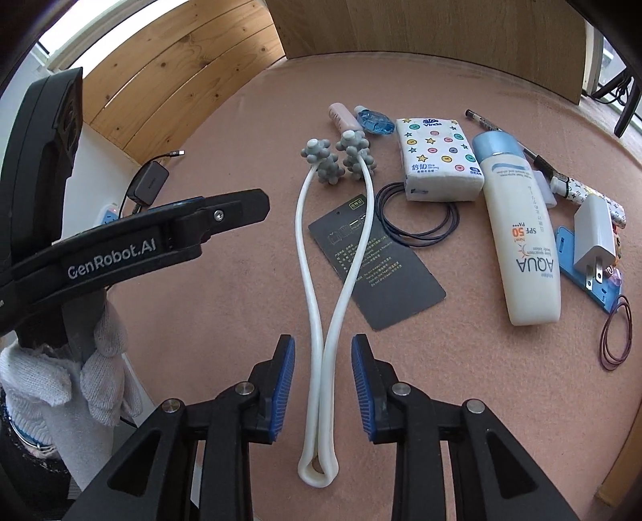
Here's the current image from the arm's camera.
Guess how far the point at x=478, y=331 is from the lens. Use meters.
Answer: 0.123 meters, roughly.
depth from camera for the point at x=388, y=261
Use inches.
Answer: It's 6.1 inches away.
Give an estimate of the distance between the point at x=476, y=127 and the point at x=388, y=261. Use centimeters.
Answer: I'd say 16.7 centimeters.
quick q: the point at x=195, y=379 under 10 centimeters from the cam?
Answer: no
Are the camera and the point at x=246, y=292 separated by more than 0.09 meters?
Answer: yes
